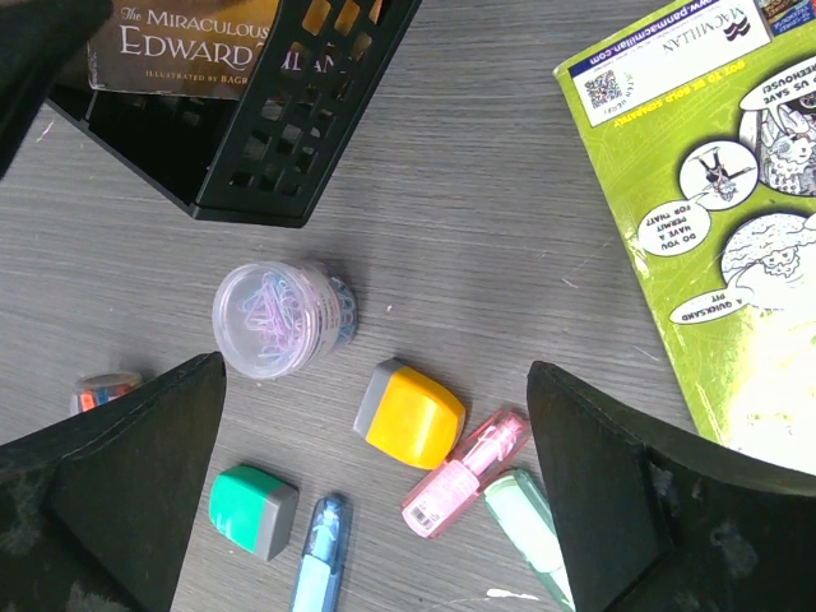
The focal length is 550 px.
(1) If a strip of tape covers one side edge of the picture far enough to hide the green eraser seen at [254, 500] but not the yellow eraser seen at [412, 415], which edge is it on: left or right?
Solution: left
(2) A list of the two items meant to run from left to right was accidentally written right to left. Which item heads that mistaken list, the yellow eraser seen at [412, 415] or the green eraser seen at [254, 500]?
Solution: the yellow eraser
